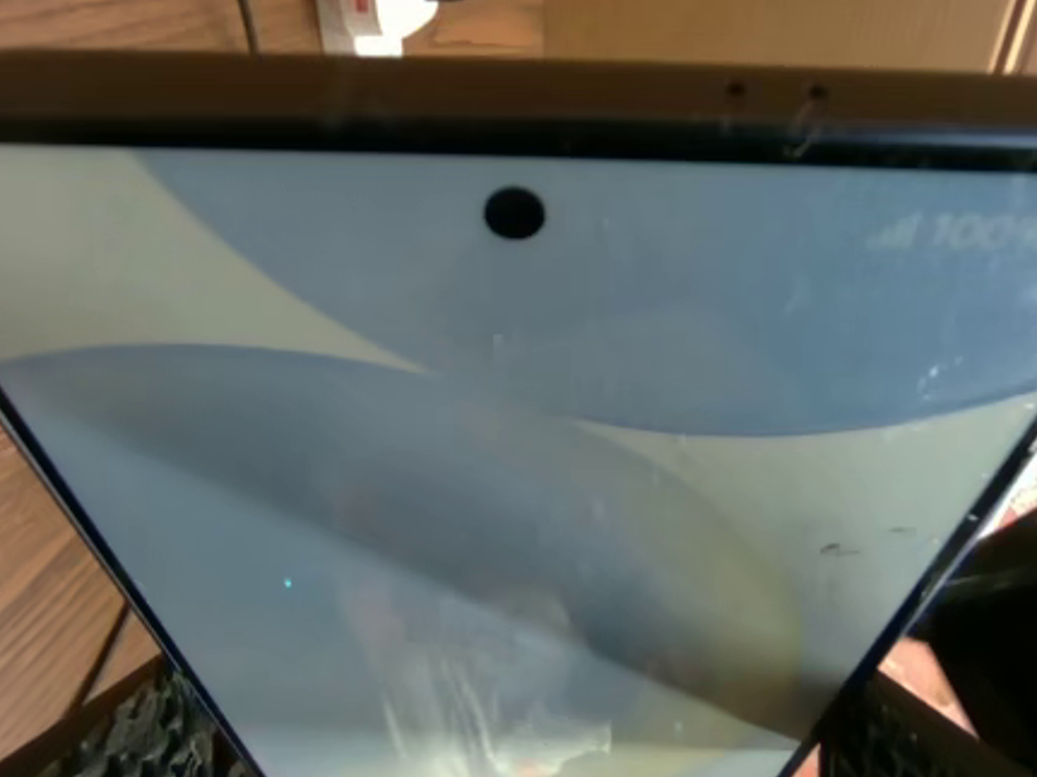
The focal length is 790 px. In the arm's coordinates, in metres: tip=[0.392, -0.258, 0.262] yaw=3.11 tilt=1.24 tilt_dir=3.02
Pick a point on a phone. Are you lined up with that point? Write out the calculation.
Phone: at (535, 376)
Spot straight below the gripper: (526, 698)
Gap right in the picture: about -0.012 m
Gap up in the picture: about 0.051 m
Picture right, in the arm's axes = (cos(yaw), sin(yaw)) = (cos(3.11), sin(3.11)) = (-1.000, 0.032)
Picture up, in the arm's axes = (-sin(yaw), cos(yaw)) = (-0.032, -1.000)
Move = gap right * picture right + gap up * picture up = -0.012 * (-1.000, 0.032) + 0.051 * (-0.032, -1.000) = (0.010, -0.051) m
New position = tip + move = (0.392, -0.258) + (0.010, -0.051) = (0.402, -0.309) m
Distance to move = sqrt(0.010^2 + (-0.051)^2) = 0.052 m
Lined up (within 0.02 m)? 0.052 >= 0.02, so no
